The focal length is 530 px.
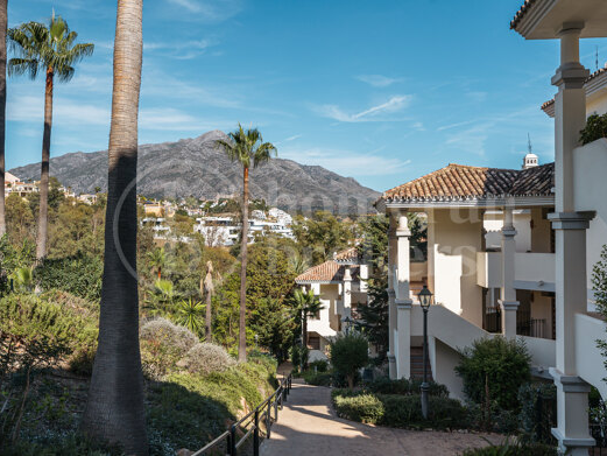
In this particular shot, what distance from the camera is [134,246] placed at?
26.5 ft

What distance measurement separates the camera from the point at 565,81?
806cm

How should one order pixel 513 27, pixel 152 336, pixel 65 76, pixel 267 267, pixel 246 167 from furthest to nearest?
pixel 267 267 > pixel 246 167 > pixel 65 76 > pixel 152 336 > pixel 513 27

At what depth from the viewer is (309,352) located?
1679 inches

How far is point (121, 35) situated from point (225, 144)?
17.1 meters

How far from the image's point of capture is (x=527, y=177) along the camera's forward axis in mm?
17335

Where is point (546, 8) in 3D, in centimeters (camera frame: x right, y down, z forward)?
(369, -332, 800)

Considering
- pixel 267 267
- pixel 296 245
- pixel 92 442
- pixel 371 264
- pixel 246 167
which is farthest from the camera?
pixel 296 245

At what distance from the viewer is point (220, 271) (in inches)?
2337

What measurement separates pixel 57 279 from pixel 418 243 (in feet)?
67.3

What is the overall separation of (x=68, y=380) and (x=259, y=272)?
30173mm

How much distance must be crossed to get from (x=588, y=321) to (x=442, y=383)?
10744mm

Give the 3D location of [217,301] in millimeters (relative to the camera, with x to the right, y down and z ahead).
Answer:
(-6838, 5837, 42513)

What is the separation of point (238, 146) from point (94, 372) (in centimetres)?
1870

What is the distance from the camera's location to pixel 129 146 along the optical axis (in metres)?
8.20

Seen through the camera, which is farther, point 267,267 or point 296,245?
point 296,245

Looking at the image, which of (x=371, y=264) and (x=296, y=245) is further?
(x=296, y=245)

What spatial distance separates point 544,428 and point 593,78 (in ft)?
31.9

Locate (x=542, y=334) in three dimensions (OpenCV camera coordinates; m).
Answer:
(8.54, 3.79, 18.87)

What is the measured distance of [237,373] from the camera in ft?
57.8

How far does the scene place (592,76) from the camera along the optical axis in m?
14.7

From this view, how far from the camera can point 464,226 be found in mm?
18857
